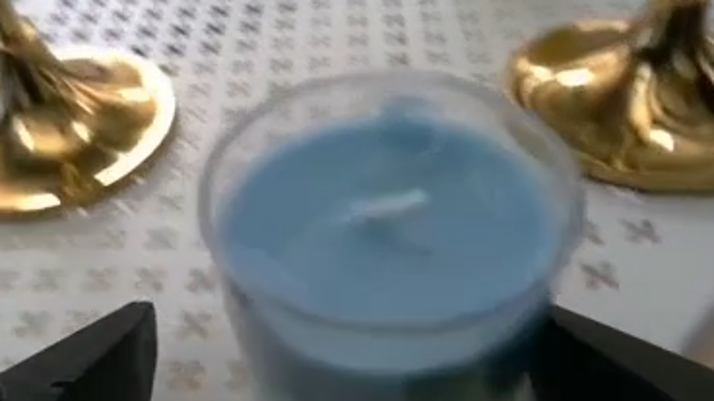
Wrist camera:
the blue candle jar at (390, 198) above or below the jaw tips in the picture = above
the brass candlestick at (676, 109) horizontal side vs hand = right
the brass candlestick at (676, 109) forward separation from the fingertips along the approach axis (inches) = 2
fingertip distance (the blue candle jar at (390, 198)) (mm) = 28
